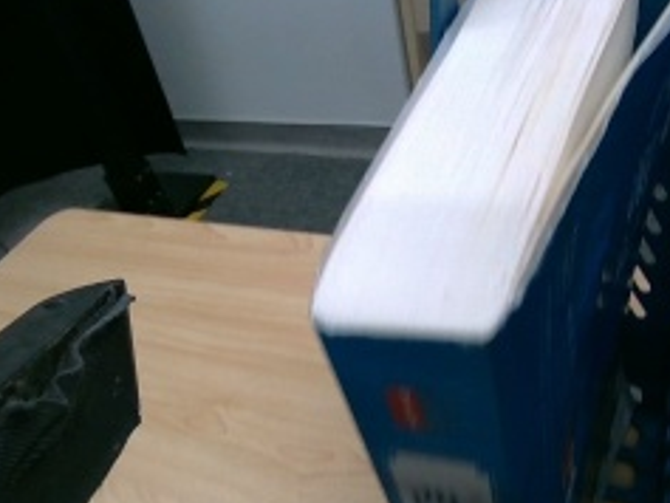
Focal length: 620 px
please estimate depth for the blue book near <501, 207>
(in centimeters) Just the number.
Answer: 10.1
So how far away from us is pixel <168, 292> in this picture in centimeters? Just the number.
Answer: 49.4
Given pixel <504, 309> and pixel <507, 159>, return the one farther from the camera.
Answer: pixel <507, 159>
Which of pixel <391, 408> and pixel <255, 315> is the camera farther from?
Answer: pixel <255, 315>
